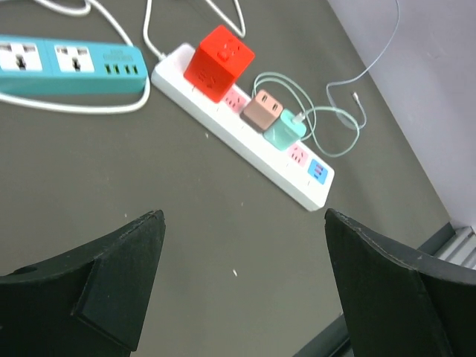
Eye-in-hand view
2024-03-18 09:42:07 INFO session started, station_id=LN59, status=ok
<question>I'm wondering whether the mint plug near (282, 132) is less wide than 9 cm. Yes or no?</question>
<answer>Yes</answer>
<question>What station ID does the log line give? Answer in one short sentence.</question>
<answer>The station ID is LN59.</answer>
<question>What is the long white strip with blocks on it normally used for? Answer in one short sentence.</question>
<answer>It looks like a power strip, which is used to plug in several electrical devices at once.</answer>
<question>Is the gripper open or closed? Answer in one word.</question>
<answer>Open</answer>
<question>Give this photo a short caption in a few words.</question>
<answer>Colourful plugs and strips on a dark surface</answer>
